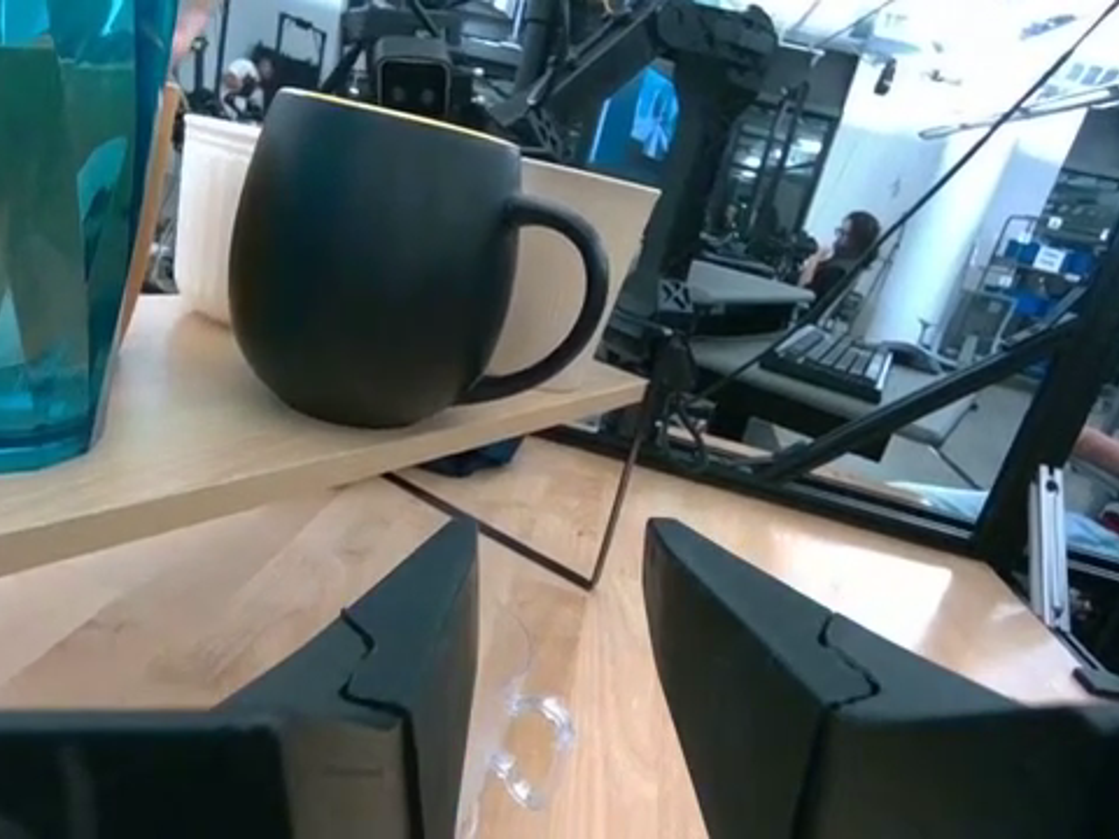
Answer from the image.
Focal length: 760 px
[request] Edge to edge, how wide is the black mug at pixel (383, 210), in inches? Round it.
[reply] In reality, the black mug at pixel (383, 210) is 5 inches wide.
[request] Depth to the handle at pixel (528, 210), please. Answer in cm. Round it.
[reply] Along the camera's viewing axis, the handle at pixel (528, 210) is 26 centimetres out.
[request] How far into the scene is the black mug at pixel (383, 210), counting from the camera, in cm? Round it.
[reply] The z-distance from the camera to the black mug at pixel (383, 210) is 23 centimetres.
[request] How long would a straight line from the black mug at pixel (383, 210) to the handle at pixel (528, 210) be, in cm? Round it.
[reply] The 3D distance between the black mug at pixel (383, 210) and the handle at pixel (528, 210) comes to 5 centimetres.
